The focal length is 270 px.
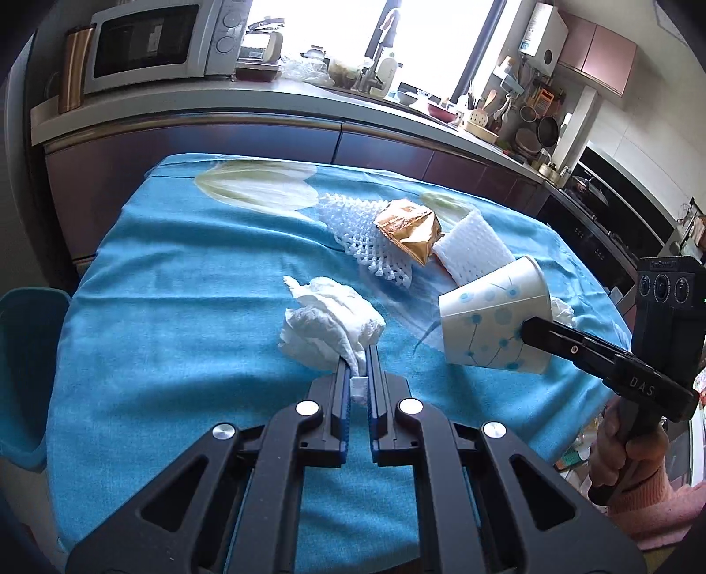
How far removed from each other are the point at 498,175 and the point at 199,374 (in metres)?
1.265

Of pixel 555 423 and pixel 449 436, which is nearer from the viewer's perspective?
pixel 449 436

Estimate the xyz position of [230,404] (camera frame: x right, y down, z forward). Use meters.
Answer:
(-0.068, 0.064, 0.126)

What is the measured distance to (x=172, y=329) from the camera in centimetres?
14.4

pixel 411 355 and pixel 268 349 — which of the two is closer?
pixel 268 349

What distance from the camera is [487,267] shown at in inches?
9.29

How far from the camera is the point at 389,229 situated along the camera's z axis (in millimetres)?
246

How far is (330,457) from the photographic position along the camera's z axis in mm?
64

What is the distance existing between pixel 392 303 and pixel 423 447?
169mm

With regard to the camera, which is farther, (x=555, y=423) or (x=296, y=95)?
(x=296, y=95)

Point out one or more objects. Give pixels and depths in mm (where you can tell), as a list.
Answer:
- blue tablecloth [176,287]: 166 mm
- crumpled white tissue [328,324]: 115 mm
- gold wrapper [408,232]: 254 mm
- teal bin [26,375]
- cup [494,322]: 157 mm
- microwave [154,44]

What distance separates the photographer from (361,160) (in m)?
0.661

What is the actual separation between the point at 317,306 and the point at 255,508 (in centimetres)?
9.5

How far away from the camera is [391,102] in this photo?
3.391ft

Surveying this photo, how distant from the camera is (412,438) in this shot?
0.068m

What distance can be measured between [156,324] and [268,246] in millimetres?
117

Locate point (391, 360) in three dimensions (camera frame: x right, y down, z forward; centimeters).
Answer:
(2.5, 5.3, 18.5)

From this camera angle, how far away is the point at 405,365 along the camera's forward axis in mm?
187
